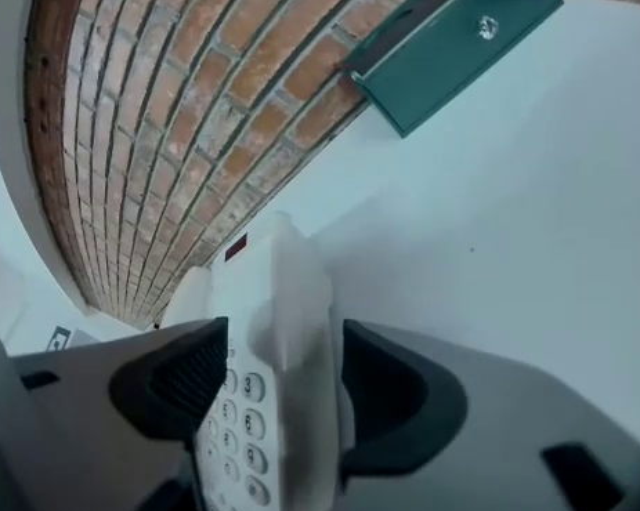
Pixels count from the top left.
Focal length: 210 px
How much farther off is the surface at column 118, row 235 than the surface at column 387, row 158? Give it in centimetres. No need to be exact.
33 cm
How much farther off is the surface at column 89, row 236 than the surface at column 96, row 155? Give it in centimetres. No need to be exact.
25 cm
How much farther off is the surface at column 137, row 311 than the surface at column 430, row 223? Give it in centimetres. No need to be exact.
105 cm
